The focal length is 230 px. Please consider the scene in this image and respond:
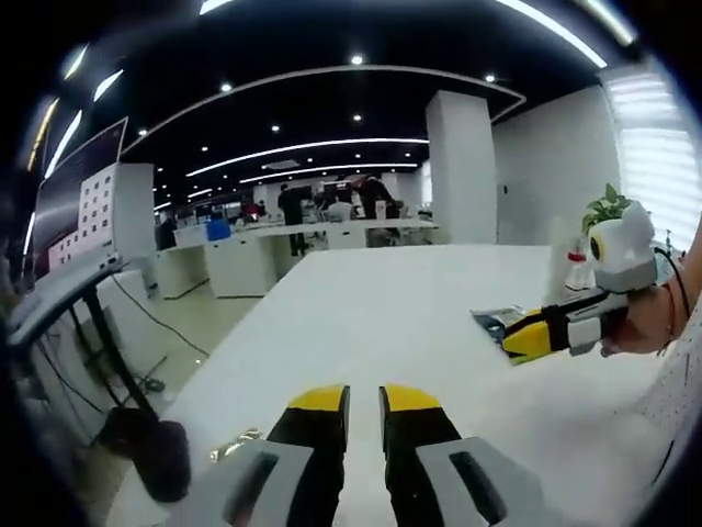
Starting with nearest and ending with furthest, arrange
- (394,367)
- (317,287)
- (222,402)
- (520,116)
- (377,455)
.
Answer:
(377,455), (222,402), (394,367), (317,287), (520,116)

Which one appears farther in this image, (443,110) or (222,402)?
(443,110)

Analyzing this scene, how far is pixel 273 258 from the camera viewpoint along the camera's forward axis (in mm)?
2726

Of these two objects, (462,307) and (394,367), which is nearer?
(394,367)

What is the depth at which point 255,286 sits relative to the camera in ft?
8.06

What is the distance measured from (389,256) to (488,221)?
88.28 inches

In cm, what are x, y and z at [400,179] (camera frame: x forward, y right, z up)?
(470.5, 86.8, 213.0)

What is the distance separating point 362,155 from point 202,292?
4.01m

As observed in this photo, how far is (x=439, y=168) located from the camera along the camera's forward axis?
2592 millimetres

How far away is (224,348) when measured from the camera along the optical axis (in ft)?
1.00

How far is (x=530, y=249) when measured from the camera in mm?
936

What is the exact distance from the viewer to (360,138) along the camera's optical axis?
3.90m

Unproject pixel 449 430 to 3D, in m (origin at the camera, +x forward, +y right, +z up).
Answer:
(0.065, 0.031, -0.054)

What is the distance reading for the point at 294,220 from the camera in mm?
2919

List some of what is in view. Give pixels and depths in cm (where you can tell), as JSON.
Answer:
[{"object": "red-capped bottle", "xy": [574, 270]}, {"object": "white tube", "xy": [558, 255], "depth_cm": 27.4}, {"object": "potted plant", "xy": [610, 206]}, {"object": "sachet", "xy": [496, 317], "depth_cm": 36.2}]

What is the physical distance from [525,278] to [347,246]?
1.96 meters

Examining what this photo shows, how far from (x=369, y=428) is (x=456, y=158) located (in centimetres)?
283.5

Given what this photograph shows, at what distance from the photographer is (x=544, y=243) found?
217.5cm
